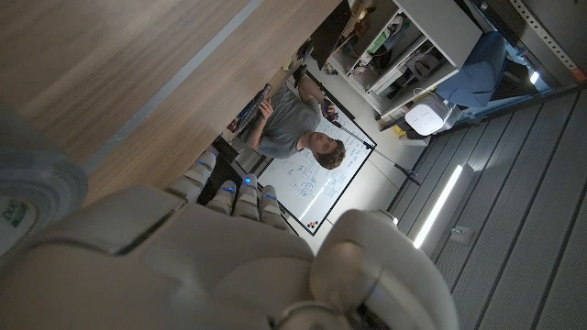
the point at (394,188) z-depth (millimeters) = 2832
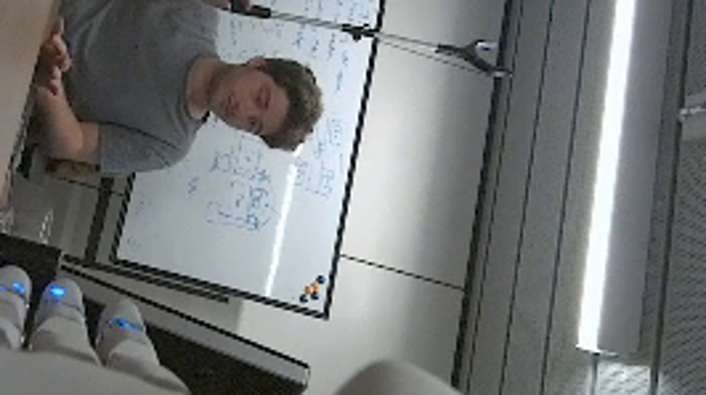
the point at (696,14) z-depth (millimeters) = 2187
